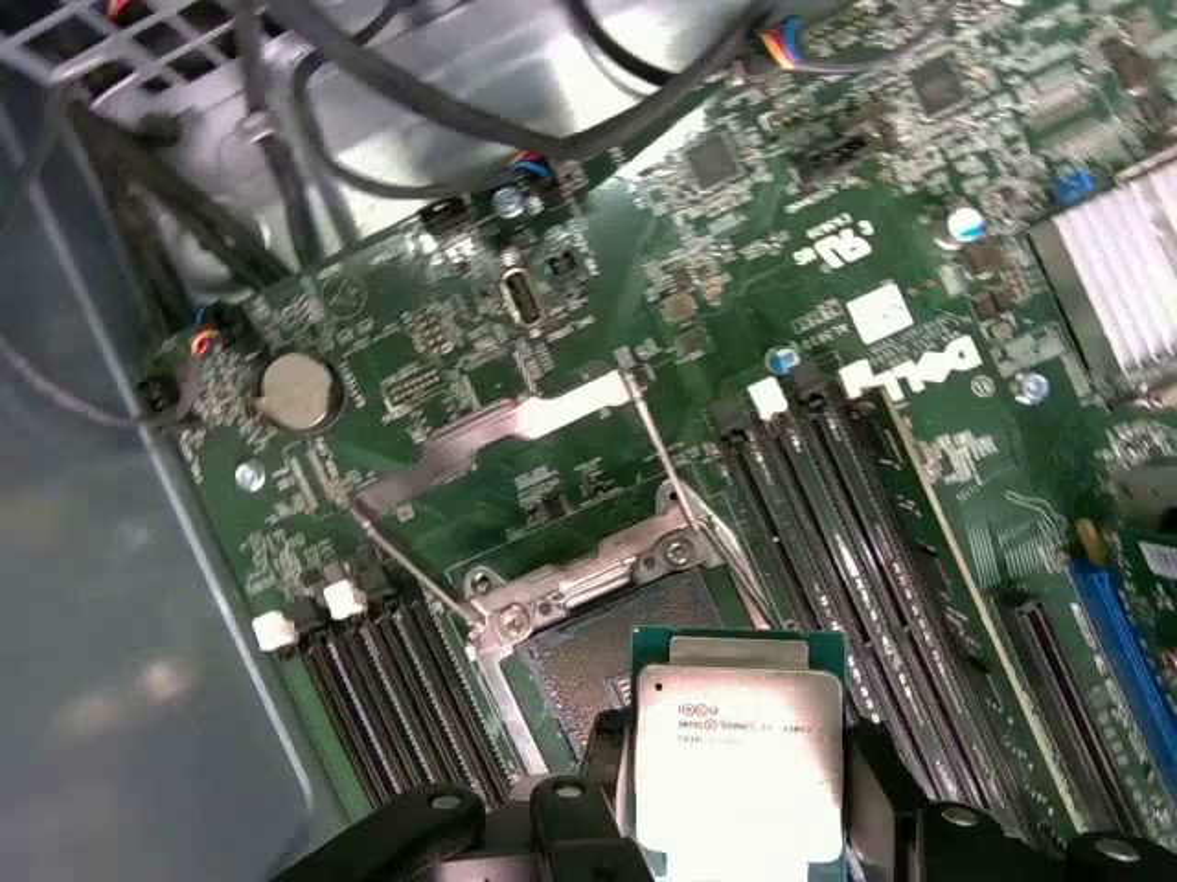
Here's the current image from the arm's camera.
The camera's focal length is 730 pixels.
As far as I can tell, the cpu cover is 190 millimeters from the camera.
As far as I can tell, the coin battery is 190 millimeters from the camera.
As far as I can tell, the finned heatsink is 169 millimeters from the camera.
The coin battery has a width of 22 millimeters.
